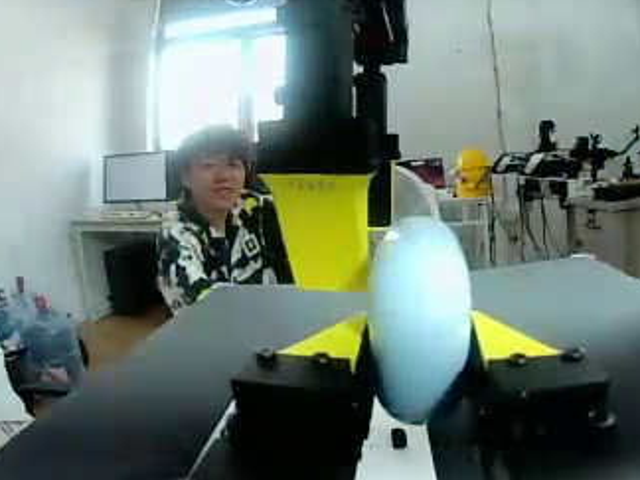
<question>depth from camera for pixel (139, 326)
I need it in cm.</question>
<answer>Pixel (139, 326) sits about 253.1 centimetres away.</answer>
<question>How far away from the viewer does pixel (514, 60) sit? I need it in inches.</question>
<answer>Roughly 92.3 inches.</answer>
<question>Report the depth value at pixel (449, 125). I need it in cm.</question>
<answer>253.5 centimetres or so.</answer>
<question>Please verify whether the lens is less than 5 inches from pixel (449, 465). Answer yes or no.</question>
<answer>no</answer>
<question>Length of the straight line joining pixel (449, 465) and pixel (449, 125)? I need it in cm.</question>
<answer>I'd say 258.6 centimetres.</answer>
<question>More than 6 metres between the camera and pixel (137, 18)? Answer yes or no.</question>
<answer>no</answer>
